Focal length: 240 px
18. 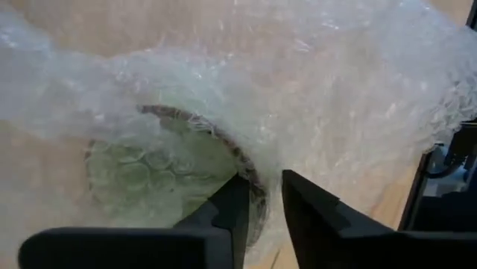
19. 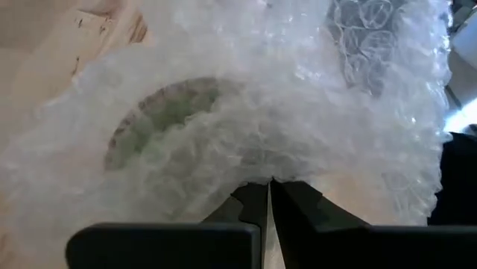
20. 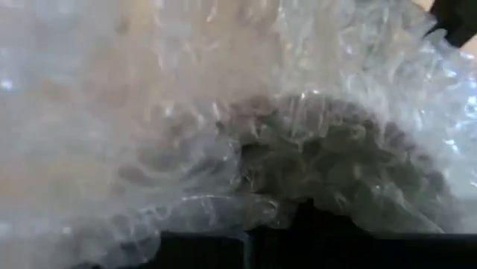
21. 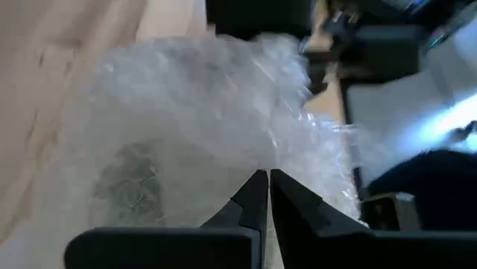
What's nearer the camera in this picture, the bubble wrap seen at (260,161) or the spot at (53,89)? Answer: The bubble wrap seen at (260,161)
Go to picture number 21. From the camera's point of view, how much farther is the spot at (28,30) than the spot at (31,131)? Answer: 3.2 cm
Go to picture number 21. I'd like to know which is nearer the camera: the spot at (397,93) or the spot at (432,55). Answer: The spot at (397,93)
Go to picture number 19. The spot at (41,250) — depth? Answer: 14.7 cm
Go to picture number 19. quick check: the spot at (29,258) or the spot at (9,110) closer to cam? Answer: The spot at (29,258)
